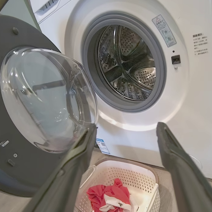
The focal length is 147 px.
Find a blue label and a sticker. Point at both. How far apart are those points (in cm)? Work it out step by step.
Blue label: at (102, 145), depth ≈ 81.8 cm
Sticker: at (164, 30), depth ≈ 37.8 cm
Gap in the image plane ≈ 48.0 cm
Depth gap = 81.8 − 37.8 = 44.0 cm
Distance = √(gap in the image plane² + depth gap²) = √(48.0² + 44.0²) = 65.1 cm
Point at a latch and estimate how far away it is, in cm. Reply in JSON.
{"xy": [2, 143], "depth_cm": 21.9}
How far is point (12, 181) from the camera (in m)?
0.217
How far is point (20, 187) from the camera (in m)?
0.221
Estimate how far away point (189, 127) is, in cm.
47.5
